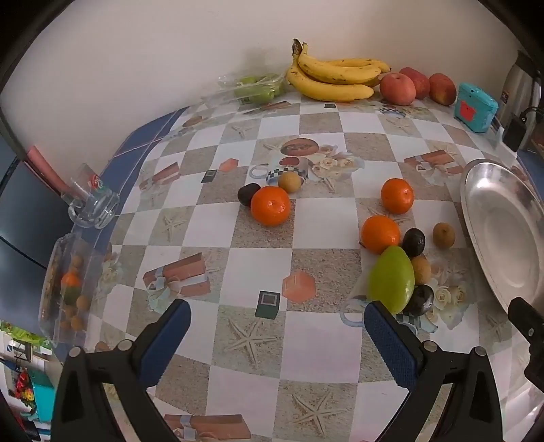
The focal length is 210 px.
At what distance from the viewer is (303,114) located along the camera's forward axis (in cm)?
31.0

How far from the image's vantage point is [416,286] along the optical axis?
0.471 ft

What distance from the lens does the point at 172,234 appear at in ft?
0.81

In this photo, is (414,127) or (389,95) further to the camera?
(389,95)

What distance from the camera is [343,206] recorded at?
0.21 meters

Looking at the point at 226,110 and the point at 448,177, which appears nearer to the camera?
the point at 448,177

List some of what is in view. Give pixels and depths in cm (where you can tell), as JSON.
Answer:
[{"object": "teal tin", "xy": [476, 107]}, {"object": "glass mug", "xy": [91, 204]}, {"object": "clear fruit box", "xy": [66, 288]}, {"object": "green mango", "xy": [391, 279], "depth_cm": 13.5}]

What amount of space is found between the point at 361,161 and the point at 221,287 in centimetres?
22.3

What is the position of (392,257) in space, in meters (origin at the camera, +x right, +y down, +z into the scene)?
(0.090, 0.014, 0.141)

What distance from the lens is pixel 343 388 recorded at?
134 mm

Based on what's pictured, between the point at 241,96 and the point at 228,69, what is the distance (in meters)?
0.15

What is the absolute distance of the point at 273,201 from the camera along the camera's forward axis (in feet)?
0.65

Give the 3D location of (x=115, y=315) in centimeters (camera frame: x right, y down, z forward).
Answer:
(-22.1, 10.5, 21.1)

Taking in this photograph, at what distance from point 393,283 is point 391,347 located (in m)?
0.07

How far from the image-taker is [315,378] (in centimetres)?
14.3

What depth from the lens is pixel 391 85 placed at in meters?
0.26

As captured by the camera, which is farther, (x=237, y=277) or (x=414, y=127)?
(x=414, y=127)

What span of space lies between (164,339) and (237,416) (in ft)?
0.43
